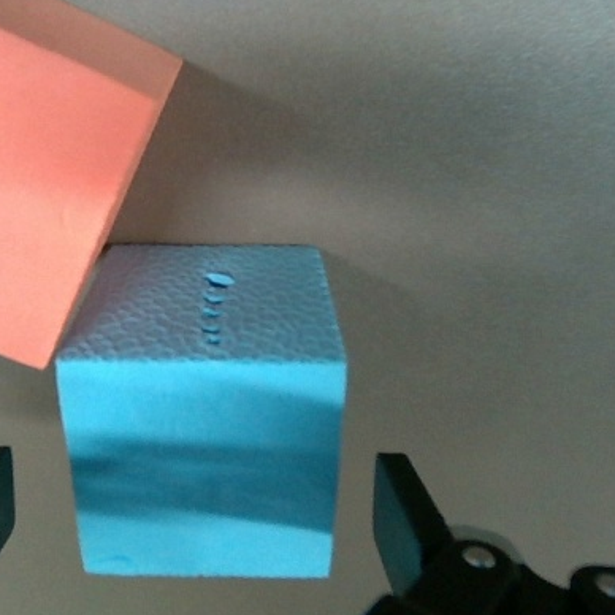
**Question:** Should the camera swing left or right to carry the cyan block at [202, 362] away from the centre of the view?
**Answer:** Right.

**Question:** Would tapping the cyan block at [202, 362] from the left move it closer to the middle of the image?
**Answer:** Yes.

